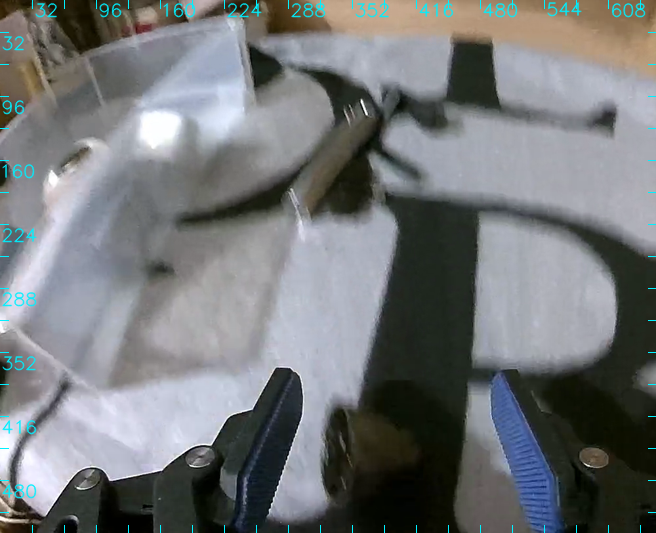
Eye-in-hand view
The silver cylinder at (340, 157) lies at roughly 234 mm from the camera.
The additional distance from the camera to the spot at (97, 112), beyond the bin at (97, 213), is 96 mm.
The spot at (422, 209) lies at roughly 211 mm from the camera.
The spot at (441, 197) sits 216 mm from the camera.
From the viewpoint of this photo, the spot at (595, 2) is 289 mm away.
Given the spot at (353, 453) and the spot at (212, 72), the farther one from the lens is the spot at (212, 72).
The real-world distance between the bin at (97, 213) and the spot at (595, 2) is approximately 485 mm.
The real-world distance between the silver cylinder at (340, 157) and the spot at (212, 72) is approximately 148 mm.
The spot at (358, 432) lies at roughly 118 mm from the camera.
